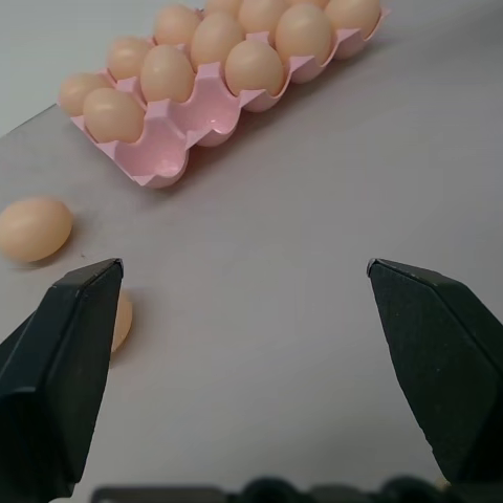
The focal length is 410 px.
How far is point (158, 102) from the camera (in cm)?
27.9
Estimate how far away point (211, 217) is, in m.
0.256
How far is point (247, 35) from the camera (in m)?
0.298
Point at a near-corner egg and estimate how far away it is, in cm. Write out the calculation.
Position in the image: (220, 31)
Opposite edges: (193, 66), (233, 17)
Size in the image = √((233 - 193)² + (66 - 17)²) = 63 px
Real size ≈ 4.5 cm
Distance = focal length × real size / size in the image = 410 × 4.5 / 63 = 29.3 cm
